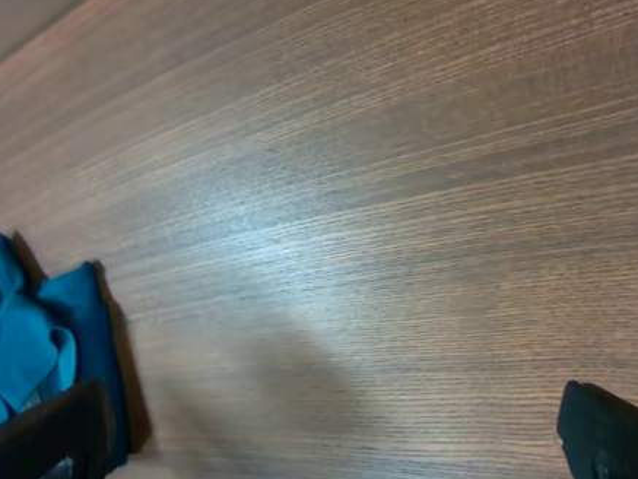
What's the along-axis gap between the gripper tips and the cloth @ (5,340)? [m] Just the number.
0.257
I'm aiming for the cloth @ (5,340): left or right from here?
left
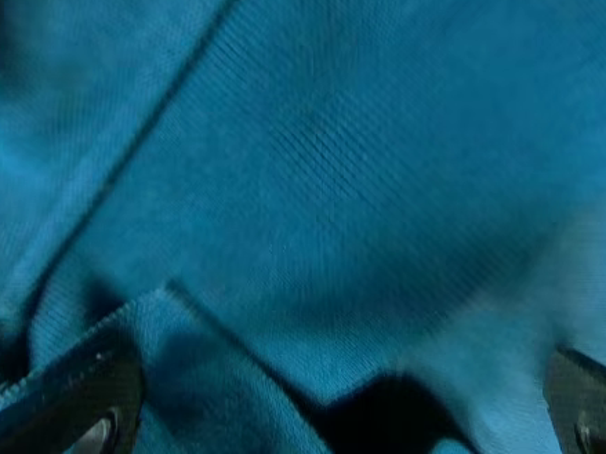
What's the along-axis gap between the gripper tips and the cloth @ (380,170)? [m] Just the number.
0.049
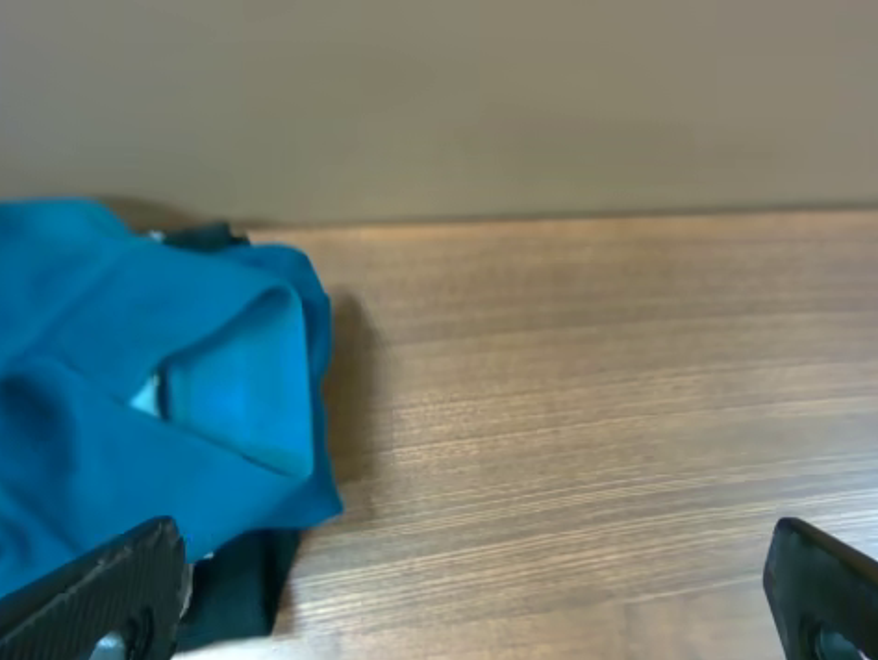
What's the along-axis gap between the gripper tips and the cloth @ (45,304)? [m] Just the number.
0.215
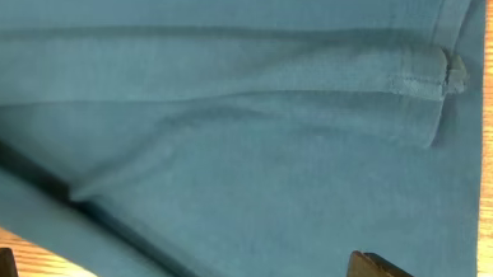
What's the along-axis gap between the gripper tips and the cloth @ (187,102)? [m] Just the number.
0.200
